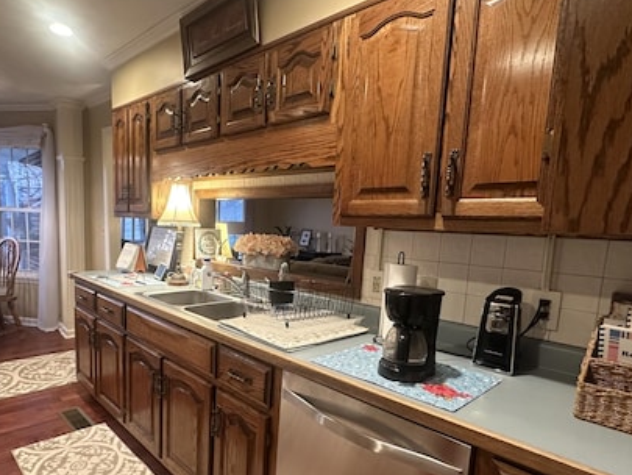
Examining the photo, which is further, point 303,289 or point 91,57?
point 91,57

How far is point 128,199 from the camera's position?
112 inches

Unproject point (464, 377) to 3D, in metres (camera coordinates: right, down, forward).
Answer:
(0.42, 0.41, 1.22)

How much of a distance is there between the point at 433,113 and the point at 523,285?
63cm

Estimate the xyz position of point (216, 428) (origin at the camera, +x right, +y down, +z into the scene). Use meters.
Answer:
(-0.40, 0.77, 1.53)

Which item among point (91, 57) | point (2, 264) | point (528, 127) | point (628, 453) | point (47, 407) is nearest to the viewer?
point (628, 453)

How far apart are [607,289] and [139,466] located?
7.08 ft

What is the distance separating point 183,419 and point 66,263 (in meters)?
3.16

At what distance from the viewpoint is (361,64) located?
4.82ft

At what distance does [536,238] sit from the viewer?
1.41 m

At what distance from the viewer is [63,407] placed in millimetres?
2512

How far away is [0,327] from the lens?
393cm

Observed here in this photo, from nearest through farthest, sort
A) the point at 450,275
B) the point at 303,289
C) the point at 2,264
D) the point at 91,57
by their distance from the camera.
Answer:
the point at 450,275, the point at 303,289, the point at 91,57, the point at 2,264

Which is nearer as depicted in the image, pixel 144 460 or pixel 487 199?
pixel 487 199

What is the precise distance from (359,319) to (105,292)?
61.1 inches

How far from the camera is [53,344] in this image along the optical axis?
373 centimetres

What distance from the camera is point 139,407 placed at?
1.99 m

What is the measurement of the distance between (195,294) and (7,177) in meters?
3.70

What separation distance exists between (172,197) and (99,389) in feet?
4.35

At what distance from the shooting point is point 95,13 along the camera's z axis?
91.6 inches

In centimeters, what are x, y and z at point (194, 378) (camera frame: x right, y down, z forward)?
(-52, 60, 162)

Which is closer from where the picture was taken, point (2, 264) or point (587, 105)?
point (587, 105)

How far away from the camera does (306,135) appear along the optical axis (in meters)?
1.65
